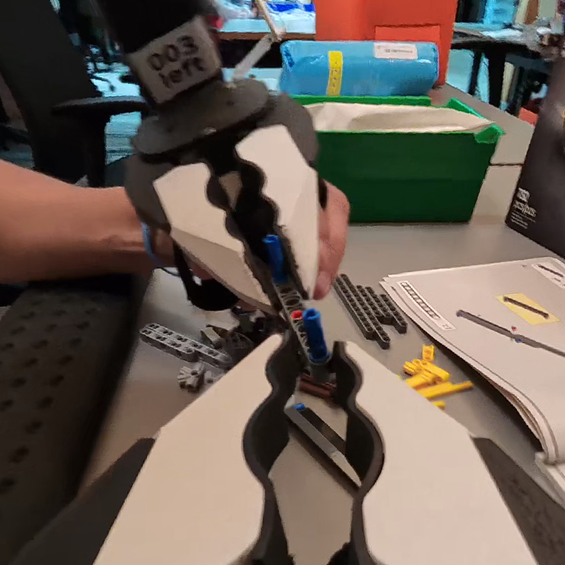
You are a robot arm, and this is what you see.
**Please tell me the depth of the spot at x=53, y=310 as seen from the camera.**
Estimated at 15.3 inches.

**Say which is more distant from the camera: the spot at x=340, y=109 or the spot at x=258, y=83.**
I think the spot at x=340, y=109.

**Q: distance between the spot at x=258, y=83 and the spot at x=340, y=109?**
approx 12.0 inches

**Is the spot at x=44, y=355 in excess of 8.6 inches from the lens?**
yes

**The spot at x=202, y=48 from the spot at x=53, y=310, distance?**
Roughly 8.9 inches.

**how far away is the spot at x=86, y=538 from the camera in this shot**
About 2.7 inches from the camera.

